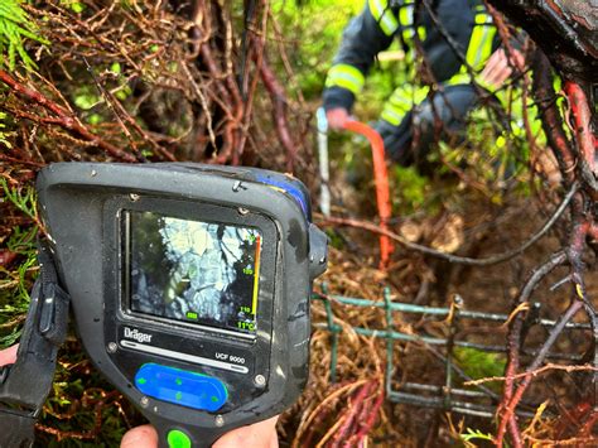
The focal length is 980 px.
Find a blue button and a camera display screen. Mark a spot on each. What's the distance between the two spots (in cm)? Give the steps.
Blue button: at (181, 386), depth ≈ 54.4 cm
Camera display screen: at (193, 270), depth ≈ 54.0 cm
Difference in the image plane ≈ 6.5 cm
Depth difference = 54.4 - 54.0 = 0.4 cm
Distance = √(difference in the image plane² + depth difference²) = √(6.5² + 0.4²) = 6.5 cm
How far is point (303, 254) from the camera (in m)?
0.513
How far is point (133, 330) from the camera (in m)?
0.547
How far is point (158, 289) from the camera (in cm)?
54.5
